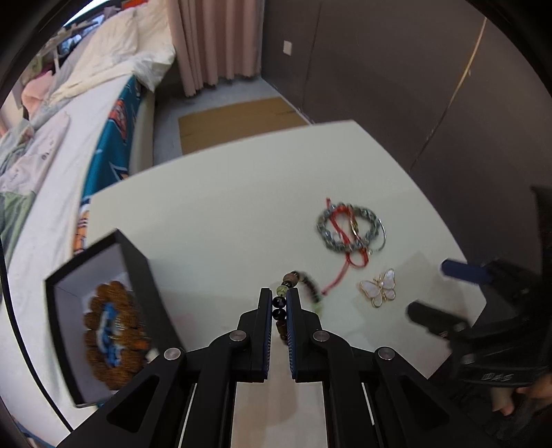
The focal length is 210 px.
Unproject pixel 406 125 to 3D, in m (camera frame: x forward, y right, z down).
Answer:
(0.522, 0.421, -0.371)

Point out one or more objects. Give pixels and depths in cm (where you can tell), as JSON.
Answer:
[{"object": "box", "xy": [145, 276], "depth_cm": 15.0}, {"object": "brown bead bracelet", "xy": [110, 331]}, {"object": "bed", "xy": [51, 155]}, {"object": "multicoloured bead bracelet", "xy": [289, 276]}]

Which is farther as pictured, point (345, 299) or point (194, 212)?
point (194, 212)

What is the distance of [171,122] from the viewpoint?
1.006 metres

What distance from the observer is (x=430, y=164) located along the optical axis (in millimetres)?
504

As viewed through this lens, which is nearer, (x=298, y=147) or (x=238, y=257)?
(x=238, y=257)

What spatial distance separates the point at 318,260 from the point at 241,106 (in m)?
1.257

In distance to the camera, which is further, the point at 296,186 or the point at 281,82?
the point at 281,82

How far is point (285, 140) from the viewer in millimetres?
272

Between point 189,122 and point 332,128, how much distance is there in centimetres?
104.2

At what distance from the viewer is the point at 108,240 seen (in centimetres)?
12.9

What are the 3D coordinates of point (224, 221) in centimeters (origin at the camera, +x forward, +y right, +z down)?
(20.7, -5.3, -1.9)

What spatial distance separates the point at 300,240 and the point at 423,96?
62.6 cm

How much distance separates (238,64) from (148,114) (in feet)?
2.838

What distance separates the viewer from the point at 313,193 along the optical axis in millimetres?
231

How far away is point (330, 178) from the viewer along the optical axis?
9.61 inches

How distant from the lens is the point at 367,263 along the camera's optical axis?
196 millimetres

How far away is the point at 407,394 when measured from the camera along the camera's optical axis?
4.3 cm
